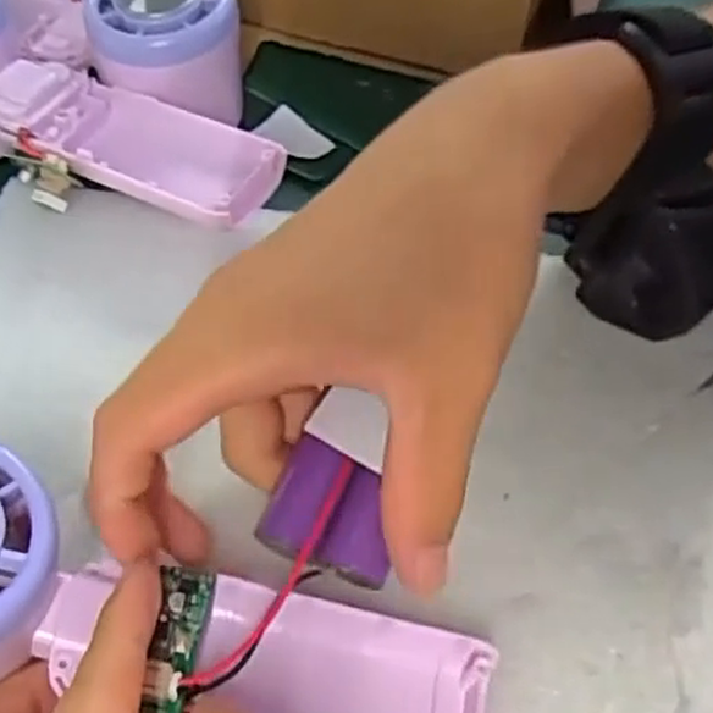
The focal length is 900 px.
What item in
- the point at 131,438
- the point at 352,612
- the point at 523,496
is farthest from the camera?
the point at 523,496

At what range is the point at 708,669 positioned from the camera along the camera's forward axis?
0.243 m

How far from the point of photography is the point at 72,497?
255 mm

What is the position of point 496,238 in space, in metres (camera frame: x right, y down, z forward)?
(0.030, -0.026, 0.211)

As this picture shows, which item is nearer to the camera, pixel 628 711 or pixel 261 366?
pixel 261 366

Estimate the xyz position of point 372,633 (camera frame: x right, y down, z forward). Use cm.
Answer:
(0.4, 7.1, 23.0)

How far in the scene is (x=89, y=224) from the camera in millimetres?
316

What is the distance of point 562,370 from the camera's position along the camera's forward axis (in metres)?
0.303

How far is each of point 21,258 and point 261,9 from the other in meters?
0.167

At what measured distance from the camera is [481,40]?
0.386m

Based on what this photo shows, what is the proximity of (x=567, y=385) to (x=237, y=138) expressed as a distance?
0.141 metres

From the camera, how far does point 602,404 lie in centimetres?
29.7

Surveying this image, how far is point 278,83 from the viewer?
39.1 cm

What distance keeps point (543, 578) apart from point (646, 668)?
0.110 ft

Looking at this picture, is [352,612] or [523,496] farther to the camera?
[523,496]

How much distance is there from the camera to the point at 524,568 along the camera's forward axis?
0.259 metres

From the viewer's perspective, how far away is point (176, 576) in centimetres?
22.0

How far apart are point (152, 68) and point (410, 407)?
0.180 metres

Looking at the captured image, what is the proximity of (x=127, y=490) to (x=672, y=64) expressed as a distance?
0.610 ft

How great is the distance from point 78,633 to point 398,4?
28.5cm

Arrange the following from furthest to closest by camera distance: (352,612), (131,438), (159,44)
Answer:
(159,44) → (352,612) → (131,438)

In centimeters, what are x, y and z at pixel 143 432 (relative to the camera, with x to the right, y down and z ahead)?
(-4.9, 1.7, 20.0)
